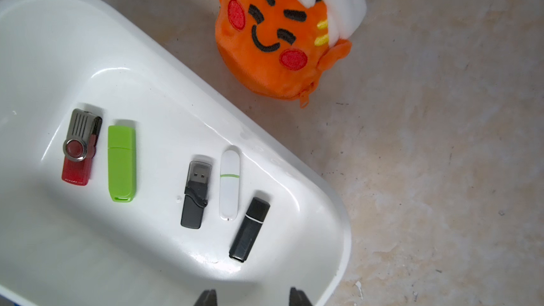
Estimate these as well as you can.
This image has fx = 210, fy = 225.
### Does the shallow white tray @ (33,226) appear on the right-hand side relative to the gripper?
No.

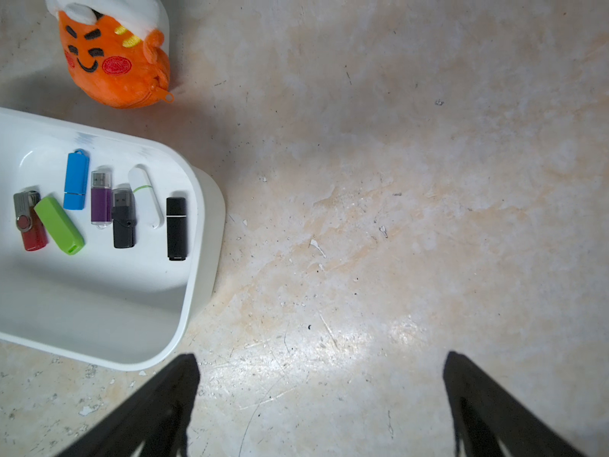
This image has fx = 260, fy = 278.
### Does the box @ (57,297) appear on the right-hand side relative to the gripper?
No.

